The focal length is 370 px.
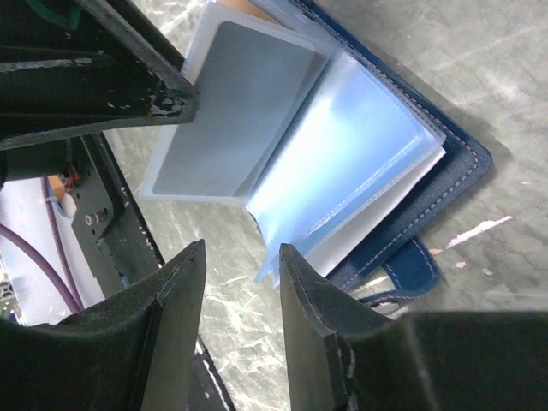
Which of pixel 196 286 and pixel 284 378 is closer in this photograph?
pixel 196 286

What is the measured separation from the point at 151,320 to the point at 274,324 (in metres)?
0.156

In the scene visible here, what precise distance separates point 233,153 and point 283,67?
4.5cm

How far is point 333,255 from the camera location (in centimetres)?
17.9

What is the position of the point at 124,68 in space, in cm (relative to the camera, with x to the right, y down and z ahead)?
(-4.8, -4.4, 11.7)

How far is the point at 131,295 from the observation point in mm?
88

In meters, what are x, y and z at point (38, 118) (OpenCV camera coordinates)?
(-0.075, -0.028, 0.114)

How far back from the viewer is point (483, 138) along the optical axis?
13.3cm

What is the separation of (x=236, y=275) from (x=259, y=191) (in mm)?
67

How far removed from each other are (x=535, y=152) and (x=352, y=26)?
3.29 inches

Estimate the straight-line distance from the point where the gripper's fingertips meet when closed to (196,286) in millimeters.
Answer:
30

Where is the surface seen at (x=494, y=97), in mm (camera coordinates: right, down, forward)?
(74, -37, 129)

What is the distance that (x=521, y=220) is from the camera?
0.131 meters

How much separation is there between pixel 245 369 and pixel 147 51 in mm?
208

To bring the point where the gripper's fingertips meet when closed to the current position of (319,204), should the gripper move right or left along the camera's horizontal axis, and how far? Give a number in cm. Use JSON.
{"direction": "right", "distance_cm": 3.4}

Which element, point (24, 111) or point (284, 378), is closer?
point (24, 111)

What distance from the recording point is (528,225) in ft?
0.425

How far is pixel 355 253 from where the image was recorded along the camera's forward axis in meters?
0.170

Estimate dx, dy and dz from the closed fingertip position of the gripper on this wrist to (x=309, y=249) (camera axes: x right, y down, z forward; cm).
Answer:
(3.0, 0.2, 2.6)

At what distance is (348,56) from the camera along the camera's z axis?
0.151 meters

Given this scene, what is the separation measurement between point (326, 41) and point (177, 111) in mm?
70

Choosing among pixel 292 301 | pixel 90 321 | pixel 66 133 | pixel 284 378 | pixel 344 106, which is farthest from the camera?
pixel 284 378

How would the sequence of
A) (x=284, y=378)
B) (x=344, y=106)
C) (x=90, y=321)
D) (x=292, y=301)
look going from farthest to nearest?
(x=284, y=378)
(x=344, y=106)
(x=292, y=301)
(x=90, y=321)

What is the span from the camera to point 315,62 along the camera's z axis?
0.503ft

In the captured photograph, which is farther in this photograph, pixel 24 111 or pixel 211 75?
pixel 211 75

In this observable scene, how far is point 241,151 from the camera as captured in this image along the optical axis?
172 millimetres

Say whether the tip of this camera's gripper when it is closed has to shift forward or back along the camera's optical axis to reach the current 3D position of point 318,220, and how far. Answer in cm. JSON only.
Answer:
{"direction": "forward", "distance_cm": 2.0}
